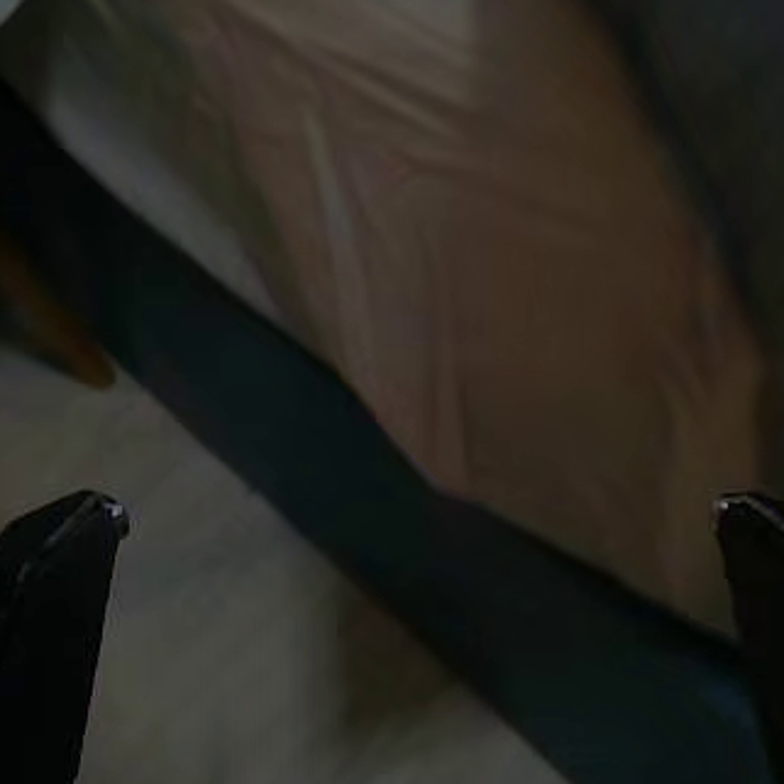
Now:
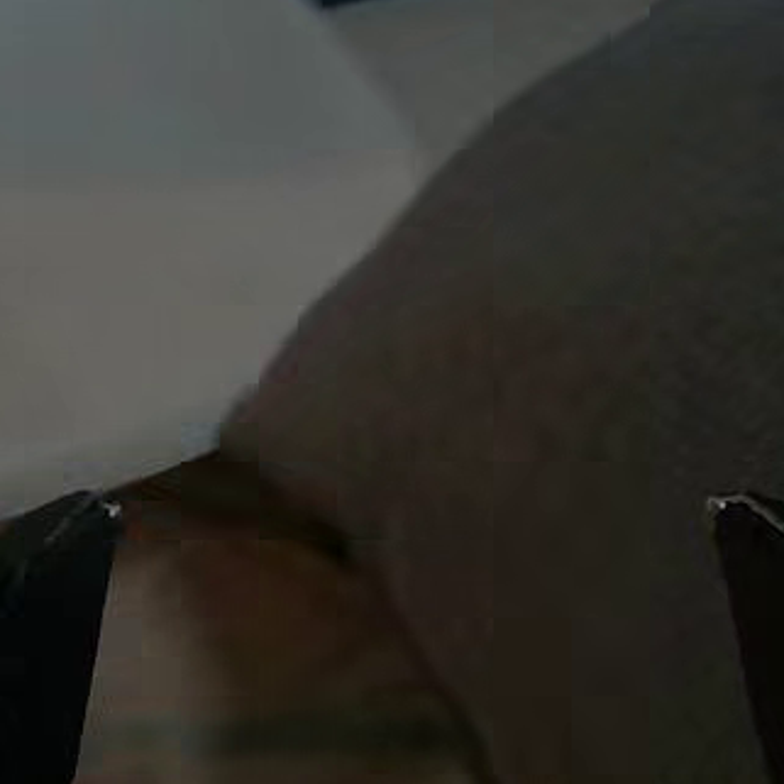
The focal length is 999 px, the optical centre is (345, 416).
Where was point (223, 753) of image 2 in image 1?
hidden
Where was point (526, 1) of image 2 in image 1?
out of view
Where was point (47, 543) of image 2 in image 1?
on the gripper
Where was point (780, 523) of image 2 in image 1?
on the gripper
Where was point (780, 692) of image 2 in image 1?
on the gripper
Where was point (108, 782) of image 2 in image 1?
out of view
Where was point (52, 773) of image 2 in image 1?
on the gripper
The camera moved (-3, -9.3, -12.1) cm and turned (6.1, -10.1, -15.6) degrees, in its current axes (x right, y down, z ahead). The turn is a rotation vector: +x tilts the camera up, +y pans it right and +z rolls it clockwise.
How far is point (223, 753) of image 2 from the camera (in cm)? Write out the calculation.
In image 1: hidden, so can't triangulate
Estimated depth ≈ 82.4 cm
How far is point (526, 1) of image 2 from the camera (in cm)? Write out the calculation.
In image 1: out of view, so can't triangulate
Estimated depth ≈ 82.6 cm
